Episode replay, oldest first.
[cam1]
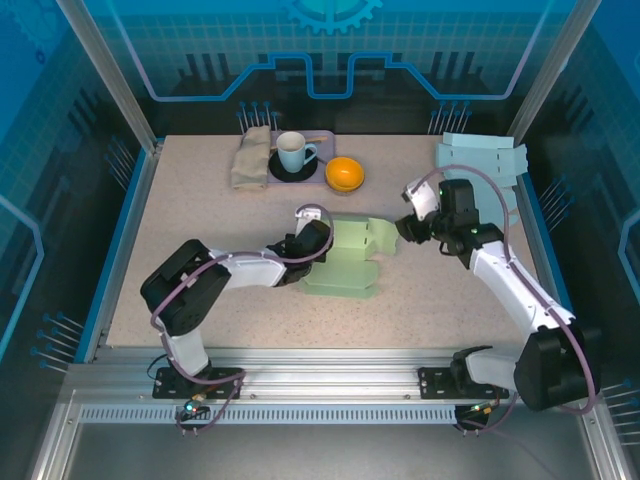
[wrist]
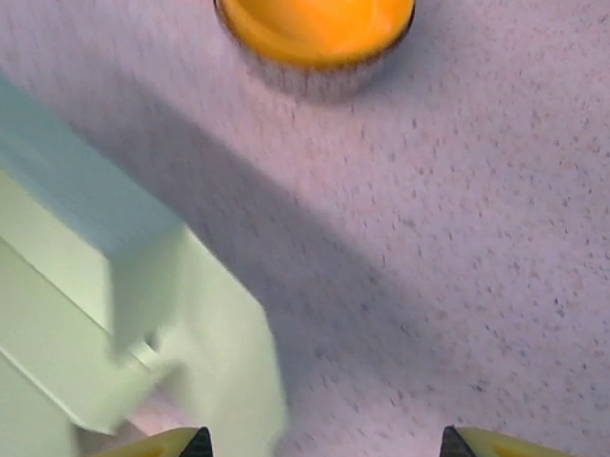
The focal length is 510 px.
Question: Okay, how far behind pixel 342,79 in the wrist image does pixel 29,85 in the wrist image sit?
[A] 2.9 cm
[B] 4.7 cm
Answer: [B]

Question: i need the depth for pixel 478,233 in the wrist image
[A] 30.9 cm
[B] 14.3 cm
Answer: [A]

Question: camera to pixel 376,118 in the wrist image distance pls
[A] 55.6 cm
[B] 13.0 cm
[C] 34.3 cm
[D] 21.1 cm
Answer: [C]

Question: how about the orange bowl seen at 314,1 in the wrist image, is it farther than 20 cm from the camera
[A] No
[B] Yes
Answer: [B]

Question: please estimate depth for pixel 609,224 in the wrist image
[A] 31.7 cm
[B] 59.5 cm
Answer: [A]

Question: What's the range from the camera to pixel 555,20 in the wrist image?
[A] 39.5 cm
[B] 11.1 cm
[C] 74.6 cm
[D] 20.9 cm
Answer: [A]

